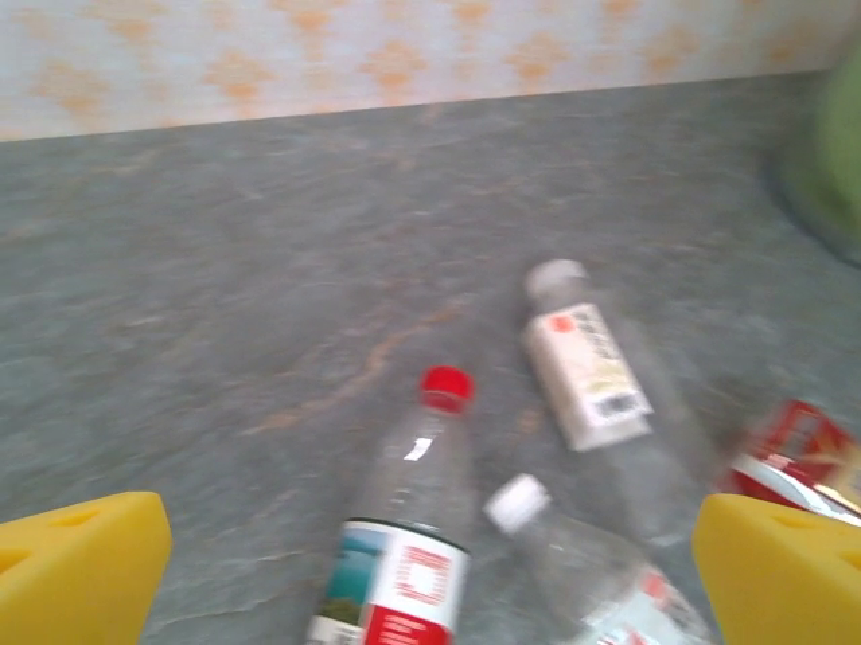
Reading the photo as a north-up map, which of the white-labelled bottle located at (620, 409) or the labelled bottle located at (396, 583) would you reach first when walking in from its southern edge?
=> The labelled bottle
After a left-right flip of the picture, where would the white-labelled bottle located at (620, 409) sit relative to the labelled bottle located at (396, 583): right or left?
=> Left
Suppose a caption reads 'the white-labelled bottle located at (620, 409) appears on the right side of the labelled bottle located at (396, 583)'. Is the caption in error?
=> No
